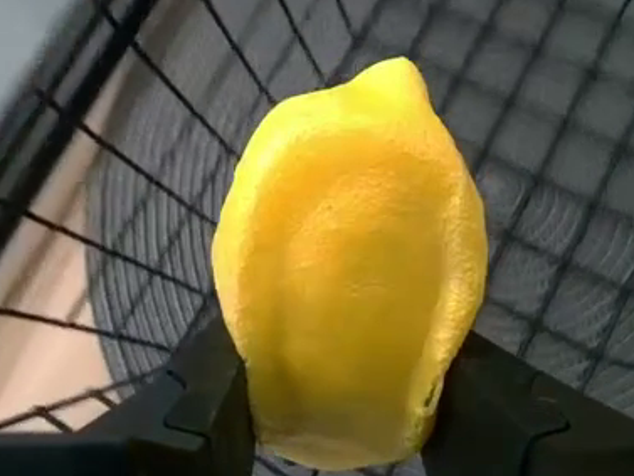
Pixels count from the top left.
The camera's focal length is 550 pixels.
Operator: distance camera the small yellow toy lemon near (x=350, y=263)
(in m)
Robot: About 0.080 metres
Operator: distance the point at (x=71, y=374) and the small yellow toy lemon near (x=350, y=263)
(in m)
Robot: About 0.205 metres
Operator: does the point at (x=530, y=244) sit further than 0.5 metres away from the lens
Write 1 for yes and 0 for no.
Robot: 0
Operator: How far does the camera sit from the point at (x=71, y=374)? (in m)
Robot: About 0.240 metres
